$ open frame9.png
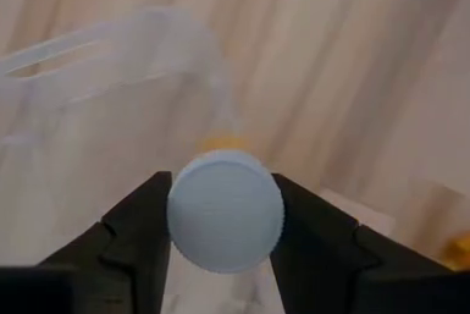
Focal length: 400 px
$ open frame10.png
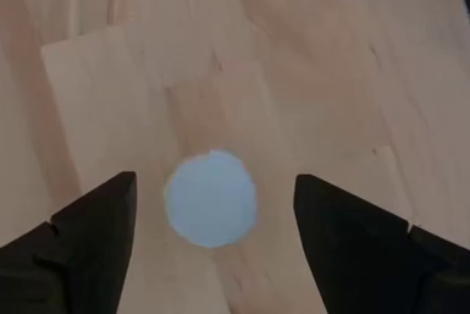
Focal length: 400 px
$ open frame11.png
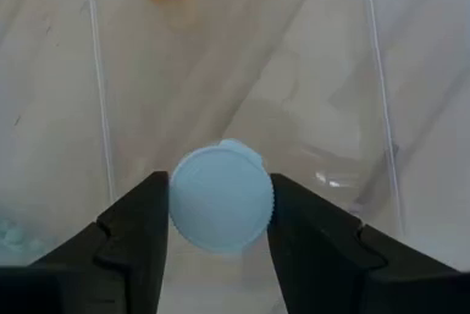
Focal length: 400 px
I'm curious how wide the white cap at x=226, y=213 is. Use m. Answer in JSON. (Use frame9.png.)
{"estimate_m": 0.025}

